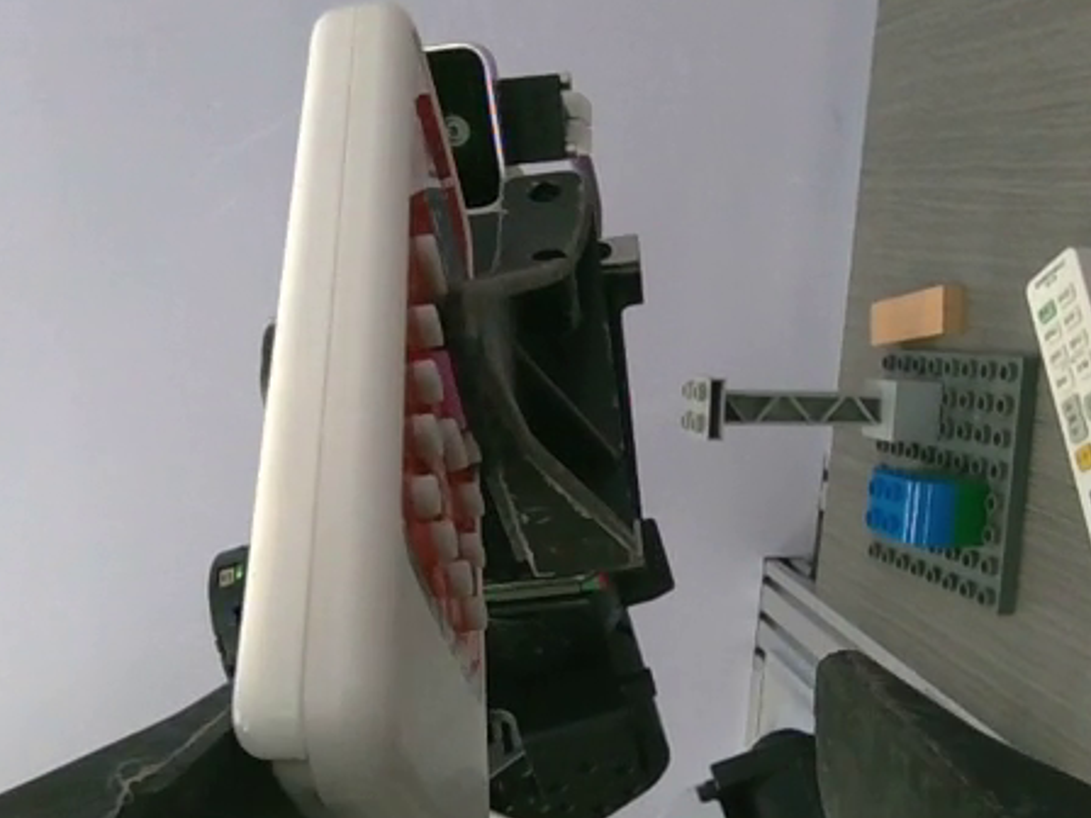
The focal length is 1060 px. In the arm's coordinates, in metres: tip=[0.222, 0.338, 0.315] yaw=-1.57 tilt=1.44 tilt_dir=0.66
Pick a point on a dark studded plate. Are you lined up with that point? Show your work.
Dark studded plate: pixel (985, 436)
Going straight down, the gripper lands: right of the image
Gap right in the image: about -0.321 m
Gap up in the image: about 0.079 m
Image right, in the arm's axes = (cos(yaw), sin(yaw)) = (cos(-1.57), sin(-1.57)) = (0.001, -1.000)
Image up, in the arm's axes = (-sin(yaw), cos(yaw)) = (1.000, 0.001)
Move = gap right * image right + gap up * image up = -0.321 * (0.001, -1.000) + 0.079 * (1.000, 0.001) = (0.079, 0.321) m
Target = tip + move = (0.222, 0.338) + (0.079, 0.321) = (0.301, 0.659) m
Length of the move = sqrt(0.079^2 + 0.321^2) = 0.331 m
Lined up (within 0.02 m)? 0.331 >= 0.02, so no
